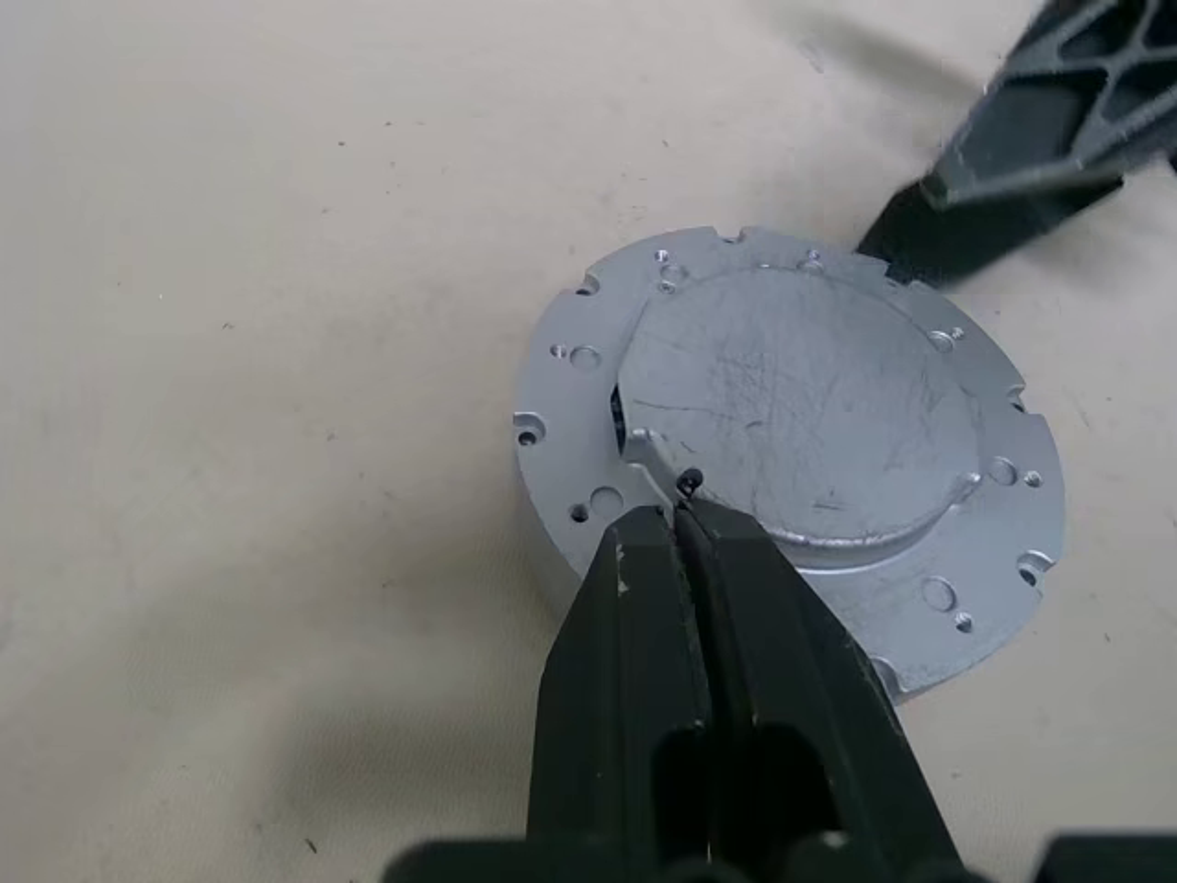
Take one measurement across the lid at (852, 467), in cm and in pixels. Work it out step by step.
True size ≈ 9.1 cm
Edge pixels: (531, 338), (1062, 552)
Size in pixels = √((1062 - 531)² + (552 - 338)²) = 573 px
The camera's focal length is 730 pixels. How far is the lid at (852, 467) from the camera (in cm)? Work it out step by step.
Depth = focal length · true size / size in pixels = 730 · 9.1 / 573 = 11.6 cm
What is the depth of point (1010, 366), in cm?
13.0
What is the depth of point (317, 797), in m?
0.105
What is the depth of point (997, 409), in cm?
12.4
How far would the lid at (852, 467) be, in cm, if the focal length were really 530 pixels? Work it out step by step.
Depth = focal length · true size / size in pixels = 530 · 9.1 / 573 = 8.4 cm
